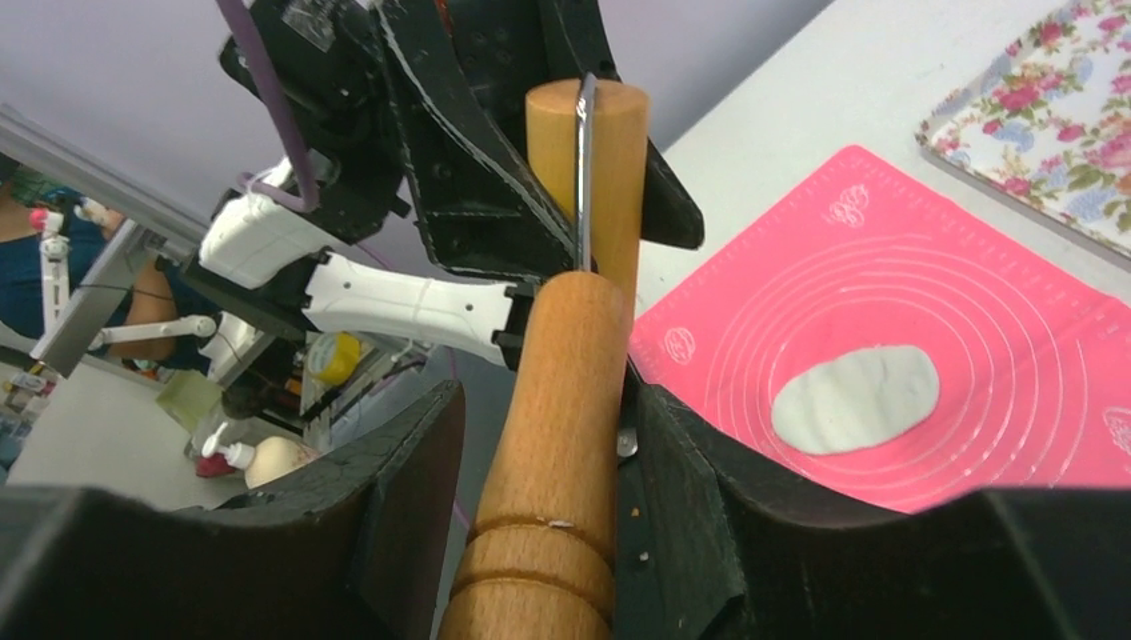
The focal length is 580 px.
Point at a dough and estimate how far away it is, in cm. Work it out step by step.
Position in the image: (854, 403)
Edges: (841, 357), (870, 445)
Size in the image = √((870 − 841)² + (445 − 357)²) = 93 px
Physical size ≈ 7.5 cm
Distance from the camera = focal length × physical size / size in the image = 580 × 7.5 / 93 = 46.8 cm
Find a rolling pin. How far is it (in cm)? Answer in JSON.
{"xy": [531, 590], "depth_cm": 9.1}
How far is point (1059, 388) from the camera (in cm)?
36.8
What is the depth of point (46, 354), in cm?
84.0
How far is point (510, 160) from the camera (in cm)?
19.4
